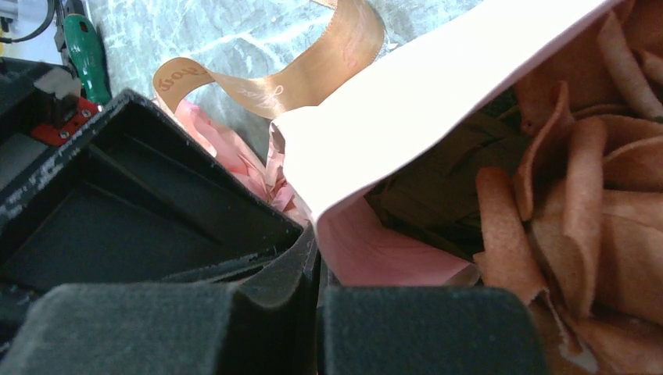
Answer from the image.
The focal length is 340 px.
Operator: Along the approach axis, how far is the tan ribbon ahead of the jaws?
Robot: approximately 4.9 centimeters
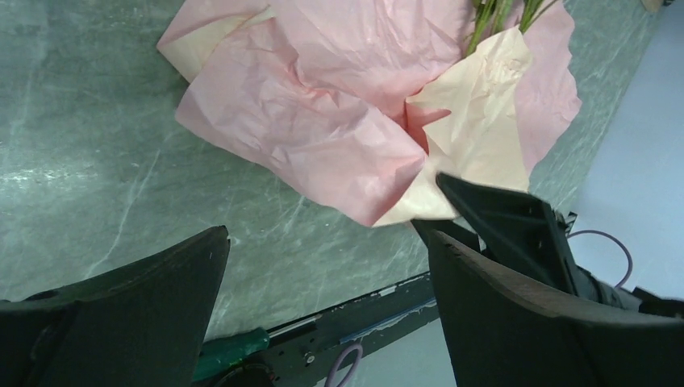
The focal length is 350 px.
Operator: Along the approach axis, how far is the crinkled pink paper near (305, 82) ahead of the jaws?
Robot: approximately 13.9 centimeters
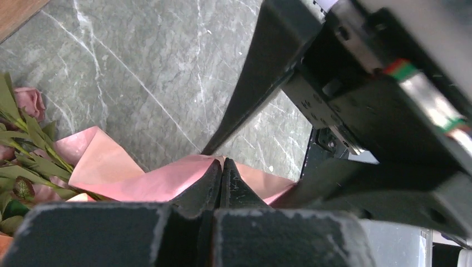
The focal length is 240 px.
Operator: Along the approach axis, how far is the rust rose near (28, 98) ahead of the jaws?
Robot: approximately 10.0 centimeters
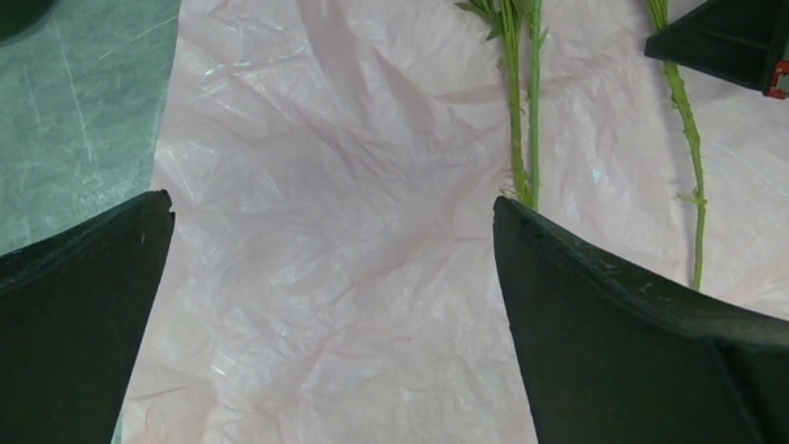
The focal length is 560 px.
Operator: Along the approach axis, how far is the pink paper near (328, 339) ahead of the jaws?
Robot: approximately 4.3 centimeters
